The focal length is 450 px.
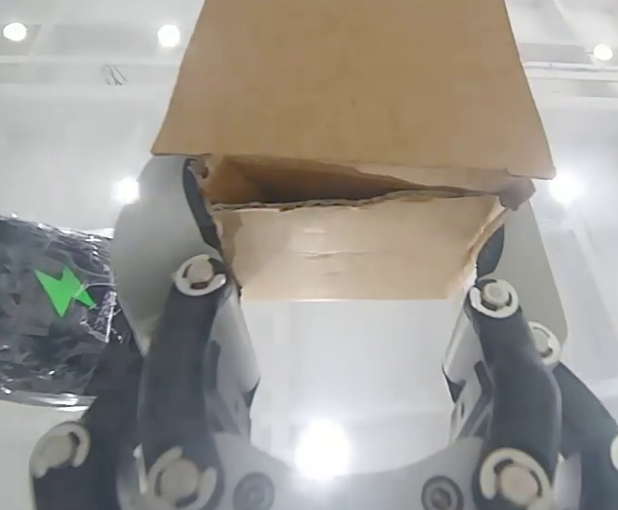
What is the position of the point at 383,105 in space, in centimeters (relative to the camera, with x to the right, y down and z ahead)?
(1.6, -3.2, 9.0)

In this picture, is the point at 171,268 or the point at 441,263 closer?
the point at 171,268

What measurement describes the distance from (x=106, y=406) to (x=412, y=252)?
3.10 inches

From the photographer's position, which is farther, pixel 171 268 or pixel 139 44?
pixel 139 44

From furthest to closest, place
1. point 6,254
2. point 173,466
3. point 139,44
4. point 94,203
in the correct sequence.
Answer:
point 139,44 → point 94,203 → point 6,254 → point 173,466

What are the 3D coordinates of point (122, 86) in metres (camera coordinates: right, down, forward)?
(-2.788, -2.495, 6.498)

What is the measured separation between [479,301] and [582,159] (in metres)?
6.860

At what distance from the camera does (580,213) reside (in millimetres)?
5437

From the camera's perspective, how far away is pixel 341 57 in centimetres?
9.7

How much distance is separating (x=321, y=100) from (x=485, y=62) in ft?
0.137

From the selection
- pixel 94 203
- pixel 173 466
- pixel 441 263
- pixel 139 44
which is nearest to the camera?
pixel 173 466

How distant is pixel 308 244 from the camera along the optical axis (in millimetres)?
117

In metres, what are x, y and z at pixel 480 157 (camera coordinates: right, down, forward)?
(0.034, -0.019, 0.085)

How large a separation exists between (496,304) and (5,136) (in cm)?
734.3

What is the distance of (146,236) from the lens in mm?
94

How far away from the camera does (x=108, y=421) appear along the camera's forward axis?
0.281ft

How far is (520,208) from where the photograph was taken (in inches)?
4.11

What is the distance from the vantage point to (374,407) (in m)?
6.326

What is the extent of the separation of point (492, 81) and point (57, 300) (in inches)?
15.73

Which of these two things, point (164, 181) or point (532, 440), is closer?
point (532, 440)

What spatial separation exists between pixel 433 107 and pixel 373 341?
6.487 m

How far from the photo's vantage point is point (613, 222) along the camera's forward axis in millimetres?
5353

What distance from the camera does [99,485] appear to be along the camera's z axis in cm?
7.7
